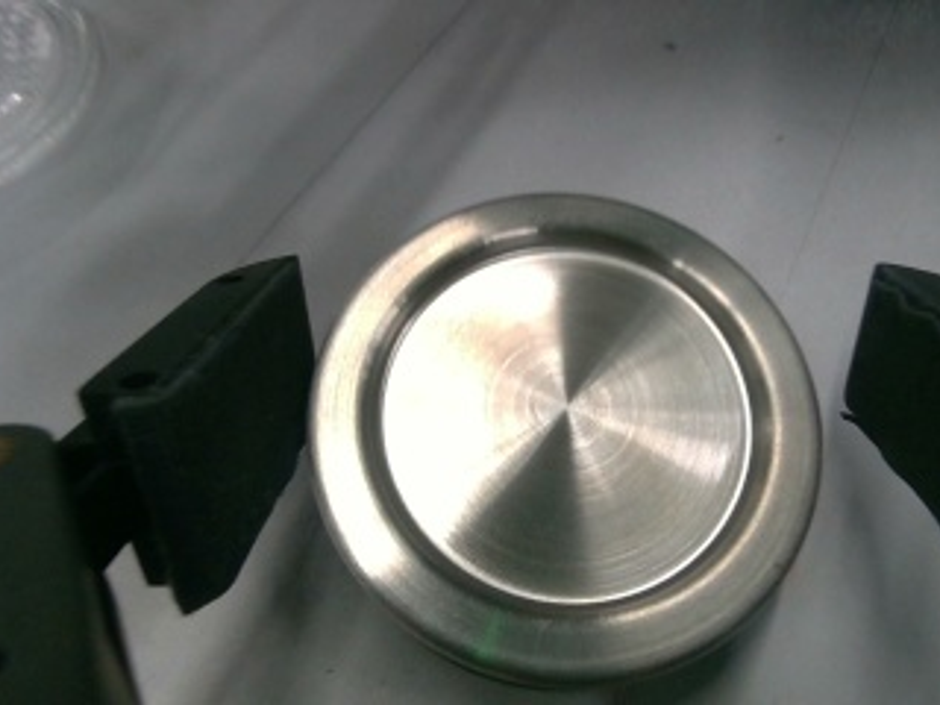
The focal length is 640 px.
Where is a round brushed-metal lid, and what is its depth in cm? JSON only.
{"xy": [568, 427], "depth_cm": 9.0}
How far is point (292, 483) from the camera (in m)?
0.100
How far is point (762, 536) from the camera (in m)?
0.084
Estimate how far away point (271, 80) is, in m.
0.138
